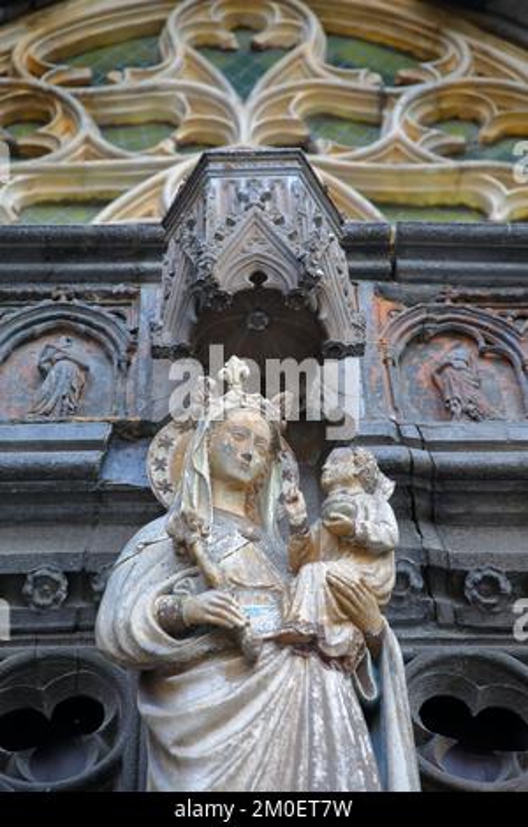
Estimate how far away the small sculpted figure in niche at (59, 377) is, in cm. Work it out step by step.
Edges: (65, 335), (53, 418)
Real size: about 39.1 cm
Size in the image = sqrt((65 - 53)^2 + (418 - 335)^2) = 84 px
Focal length: about 1270 px
Distance = focal length * real size / size in the image = 1270 * 39.1 / 84 = 591.2 cm
